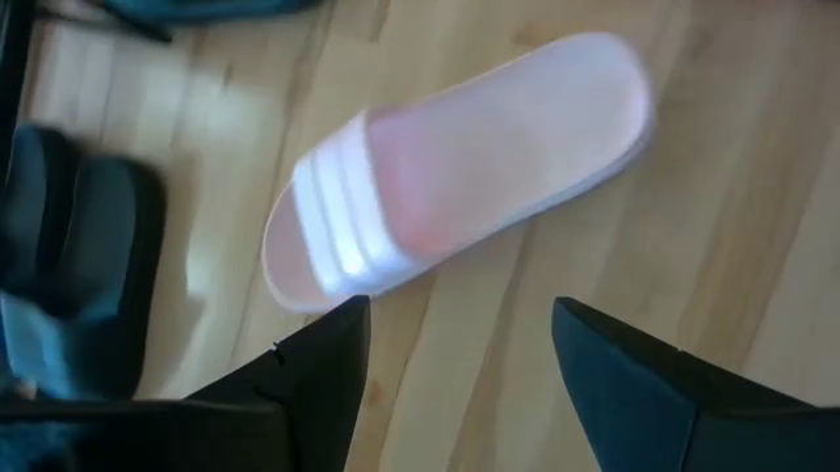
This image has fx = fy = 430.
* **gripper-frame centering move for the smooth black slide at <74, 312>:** left: 0.29 metres and down: 0.12 metres
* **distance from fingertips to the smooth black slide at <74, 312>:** 0.38 metres
